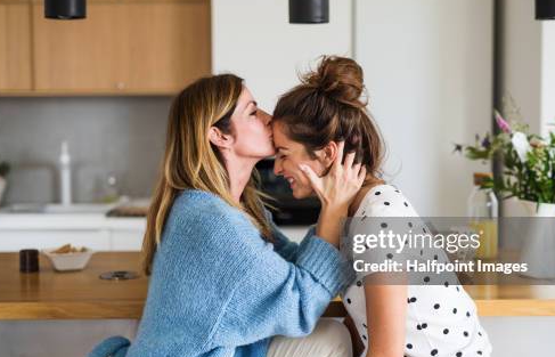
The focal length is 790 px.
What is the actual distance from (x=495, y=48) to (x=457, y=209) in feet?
3.06

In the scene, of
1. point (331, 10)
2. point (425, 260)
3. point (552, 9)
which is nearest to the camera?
point (425, 260)

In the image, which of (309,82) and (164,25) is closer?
(309,82)

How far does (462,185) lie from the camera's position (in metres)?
4.29

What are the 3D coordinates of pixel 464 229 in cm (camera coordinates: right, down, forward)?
(58, 16, 245)

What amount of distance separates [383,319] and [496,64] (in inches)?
118

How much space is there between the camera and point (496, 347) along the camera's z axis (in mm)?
2287

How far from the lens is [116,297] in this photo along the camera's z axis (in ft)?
7.13

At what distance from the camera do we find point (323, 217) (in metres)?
1.92

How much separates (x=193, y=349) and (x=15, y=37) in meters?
3.10

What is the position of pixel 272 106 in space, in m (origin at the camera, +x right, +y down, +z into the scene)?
(-0.02, -0.38, 4.20)

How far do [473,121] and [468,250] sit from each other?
6.43ft

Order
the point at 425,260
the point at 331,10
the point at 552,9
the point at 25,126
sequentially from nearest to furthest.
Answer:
the point at 425,260 < the point at 552,9 < the point at 331,10 < the point at 25,126

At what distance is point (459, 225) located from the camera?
2.75 metres

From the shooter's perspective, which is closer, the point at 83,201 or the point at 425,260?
the point at 425,260

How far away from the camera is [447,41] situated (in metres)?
4.23

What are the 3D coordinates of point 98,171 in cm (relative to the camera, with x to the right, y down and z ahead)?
(-111, -4, 489)

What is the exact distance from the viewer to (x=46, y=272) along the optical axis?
100 inches

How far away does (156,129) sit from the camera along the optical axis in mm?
4893

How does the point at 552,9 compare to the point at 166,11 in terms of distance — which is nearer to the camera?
the point at 552,9

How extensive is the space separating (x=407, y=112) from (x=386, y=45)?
1.24 ft

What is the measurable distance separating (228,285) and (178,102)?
51 cm

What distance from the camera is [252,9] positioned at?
164 inches
